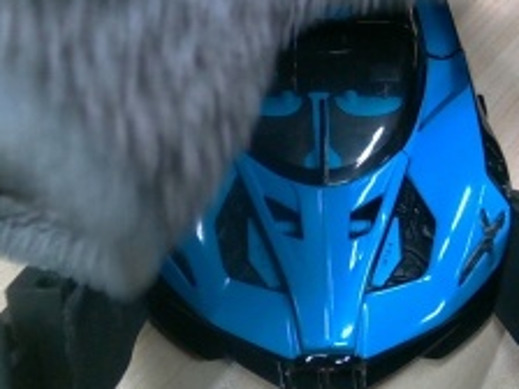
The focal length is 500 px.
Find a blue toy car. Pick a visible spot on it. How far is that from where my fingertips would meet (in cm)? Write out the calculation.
Where the fingertips would meet: at (312, 223), depth ≈ 11.4 cm
Blue toy car: at (327, 283), depth ≈ 8.0 cm
Forward = object depth - fingertip depth = 8.0 - 11.4 = -3.4 cm
Right of the fingertips ≈ 0.0 cm
Down from the fingertips ≈ 0.7 cm
Distance = √(forward² + right² + down²) = √((-3.4)² + 0.0² + 0.7²) = 3.5 cm
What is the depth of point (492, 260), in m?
0.083
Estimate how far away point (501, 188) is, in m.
0.087
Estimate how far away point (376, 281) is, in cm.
8.0
